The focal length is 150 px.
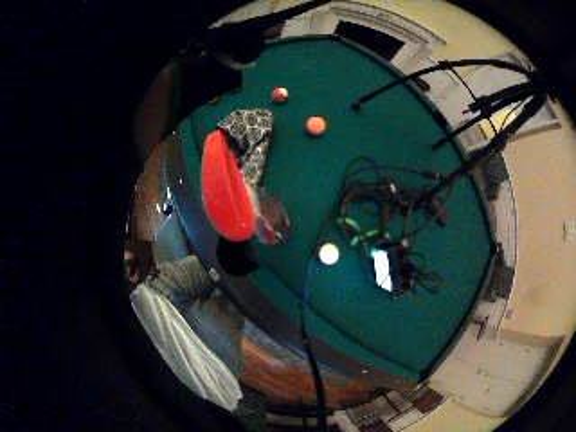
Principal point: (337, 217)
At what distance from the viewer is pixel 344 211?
0.35 metres

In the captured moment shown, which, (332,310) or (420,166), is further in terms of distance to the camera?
(420,166)

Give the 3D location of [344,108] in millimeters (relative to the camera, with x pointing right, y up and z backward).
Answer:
(26, 408, -453)

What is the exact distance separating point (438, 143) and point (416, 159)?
0.18 metres

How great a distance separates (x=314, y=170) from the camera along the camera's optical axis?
0.38 metres

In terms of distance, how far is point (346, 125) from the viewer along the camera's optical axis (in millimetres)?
438

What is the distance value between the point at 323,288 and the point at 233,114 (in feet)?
1.64

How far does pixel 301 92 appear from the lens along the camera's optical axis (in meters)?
0.42

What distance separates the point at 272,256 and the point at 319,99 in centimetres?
55.8

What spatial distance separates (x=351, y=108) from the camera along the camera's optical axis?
1.513ft

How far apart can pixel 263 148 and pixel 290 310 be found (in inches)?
15.54

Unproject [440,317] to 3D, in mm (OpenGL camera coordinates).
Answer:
(438, -428, -430)

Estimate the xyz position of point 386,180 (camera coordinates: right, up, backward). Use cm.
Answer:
(15.0, 11.5, -43.6)

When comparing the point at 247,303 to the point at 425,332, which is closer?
the point at 247,303

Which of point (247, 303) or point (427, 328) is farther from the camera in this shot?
point (427, 328)

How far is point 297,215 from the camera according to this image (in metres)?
0.35

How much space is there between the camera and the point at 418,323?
0.40m

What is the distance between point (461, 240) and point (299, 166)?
0.74 metres

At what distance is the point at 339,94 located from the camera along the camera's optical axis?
46.6 cm

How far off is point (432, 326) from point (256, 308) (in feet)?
2.17

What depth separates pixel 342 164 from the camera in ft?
1.32
